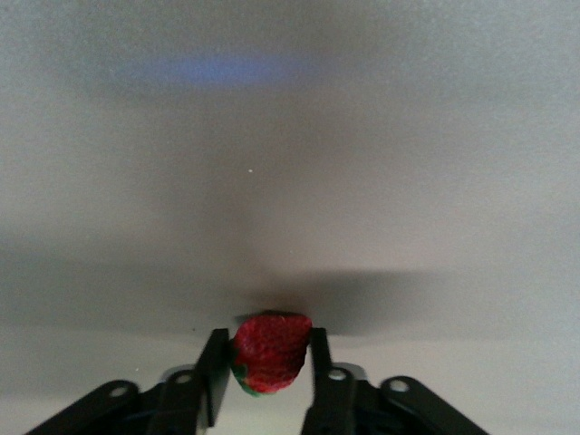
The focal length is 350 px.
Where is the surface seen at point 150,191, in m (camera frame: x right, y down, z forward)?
(-0.051, -0.010, 0.127)

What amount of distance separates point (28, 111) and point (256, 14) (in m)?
0.080

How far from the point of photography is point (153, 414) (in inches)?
3.75

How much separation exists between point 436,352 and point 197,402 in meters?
0.119

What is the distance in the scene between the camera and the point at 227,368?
15.2 cm

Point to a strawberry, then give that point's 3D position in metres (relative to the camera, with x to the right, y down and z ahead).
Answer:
[267,352], at (-0.010, 0.054, 0.141)

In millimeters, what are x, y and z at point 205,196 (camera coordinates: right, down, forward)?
(-31, -8, 126)

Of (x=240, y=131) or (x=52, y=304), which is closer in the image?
(x=240, y=131)

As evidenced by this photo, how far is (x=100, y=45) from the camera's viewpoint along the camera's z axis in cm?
9.9

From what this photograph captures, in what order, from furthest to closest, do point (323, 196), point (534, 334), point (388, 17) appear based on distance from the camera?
1. point (534, 334)
2. point (323, 196)
3. point (388, 17)

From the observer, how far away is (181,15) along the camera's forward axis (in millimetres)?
94

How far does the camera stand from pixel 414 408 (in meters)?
0.097

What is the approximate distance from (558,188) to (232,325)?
5.57 inches

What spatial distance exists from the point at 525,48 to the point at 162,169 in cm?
11.6

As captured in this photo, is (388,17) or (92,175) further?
(92,175)

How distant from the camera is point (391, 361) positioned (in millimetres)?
174

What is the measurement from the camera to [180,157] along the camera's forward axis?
0.388 ft

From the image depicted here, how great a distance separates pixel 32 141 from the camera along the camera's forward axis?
0.118 metres
